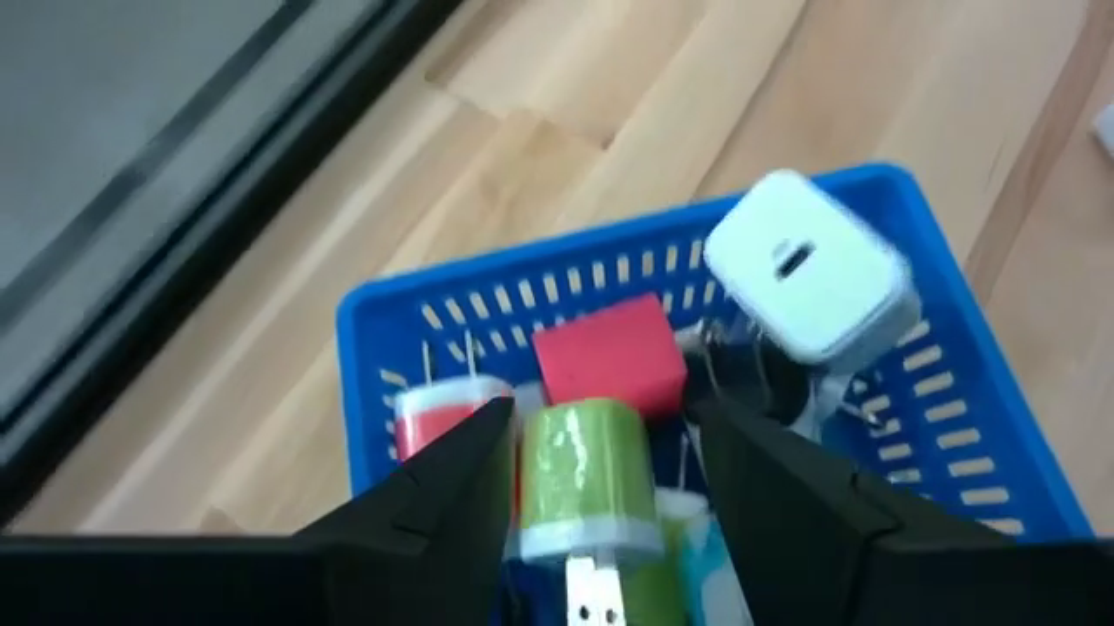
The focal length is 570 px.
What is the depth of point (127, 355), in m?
0.20
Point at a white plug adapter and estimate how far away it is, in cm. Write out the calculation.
Position in the image: (810, 270)
Edge pixels: (740, 200), (888, 348)
Span in the image = sqrt((888 - 740)**2 + (348 - 200)**2) = 209 px
Real span ~ 4.5 cm
Depth = focal length * real span / span in the image = 570 * 4.5 / 209 = 12.3 cm
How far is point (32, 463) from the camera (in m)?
0.19
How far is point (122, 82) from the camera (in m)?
0.25
